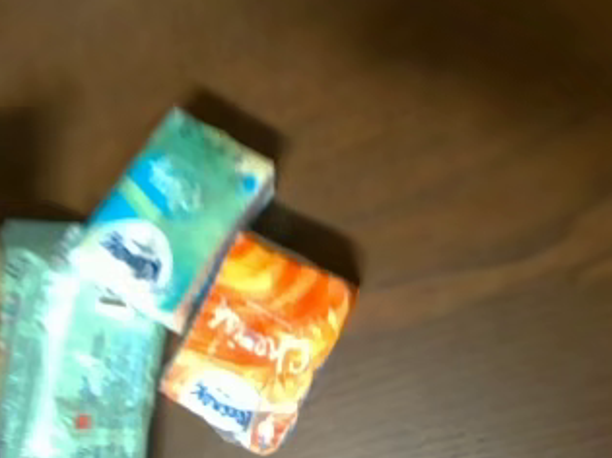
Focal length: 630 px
Does moving the teal pack located at column 195, row 185 to the image centre require increasing its x-coordinate? Yes.
Where should a highlight box go to cover the teal pack located at column 195, row 185, right or left? Left.
In top-left-origin pixel coordinates, is the y of the teal pack located at column 195, row 185 minus the y of the green pack located at column 84, row 350 negative or positive? Negative.
Should the camera swing right or left to bring the green pack located at column 84, row 350 toward the centre of the view? Left.
